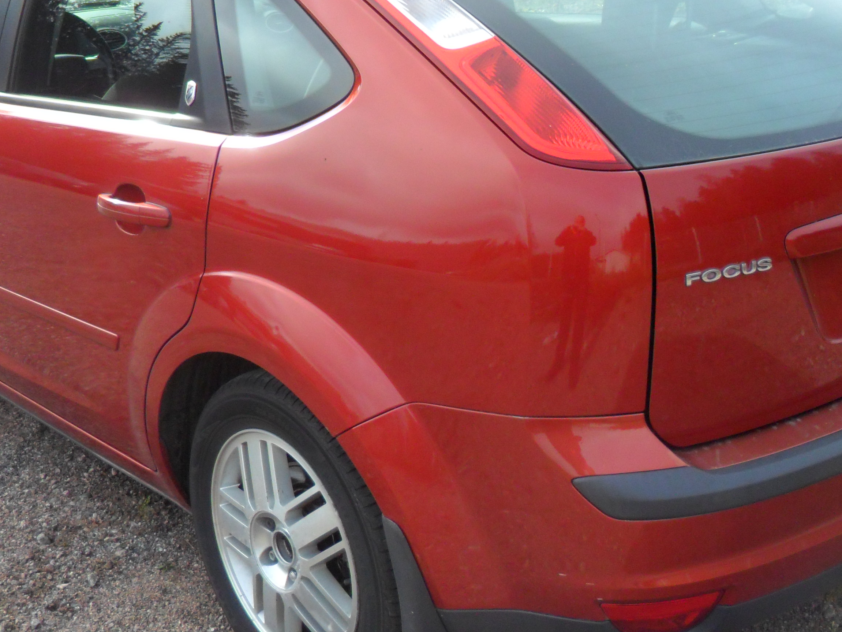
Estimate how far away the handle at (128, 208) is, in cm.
217.2
